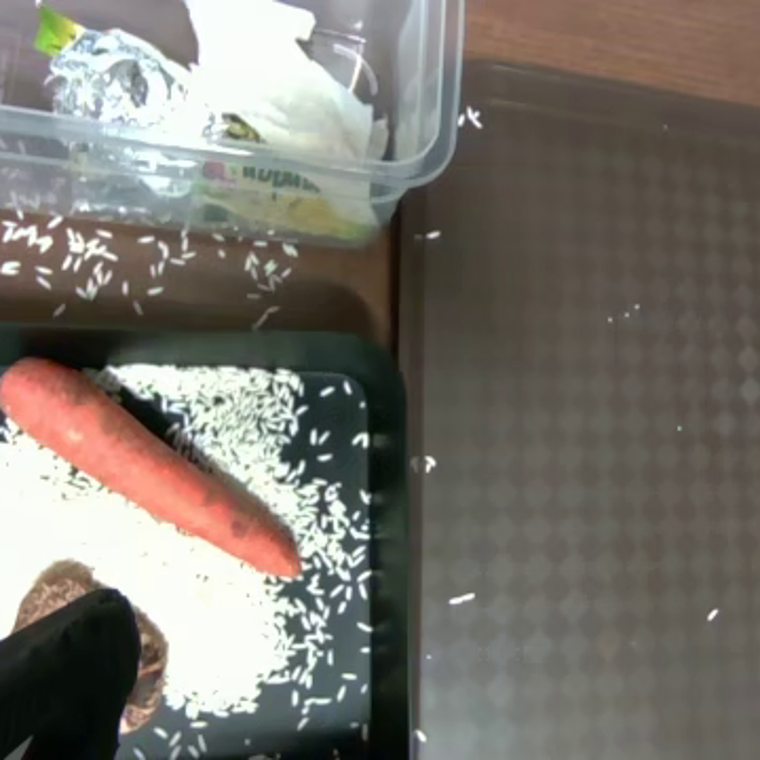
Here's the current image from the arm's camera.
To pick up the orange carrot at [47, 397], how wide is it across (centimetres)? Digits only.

2.4

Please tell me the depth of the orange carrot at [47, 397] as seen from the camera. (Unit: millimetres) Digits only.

251

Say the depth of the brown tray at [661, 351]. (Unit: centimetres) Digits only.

35.6

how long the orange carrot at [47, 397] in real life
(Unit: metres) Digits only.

0.134

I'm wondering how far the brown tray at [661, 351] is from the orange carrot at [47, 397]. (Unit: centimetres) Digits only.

27.8

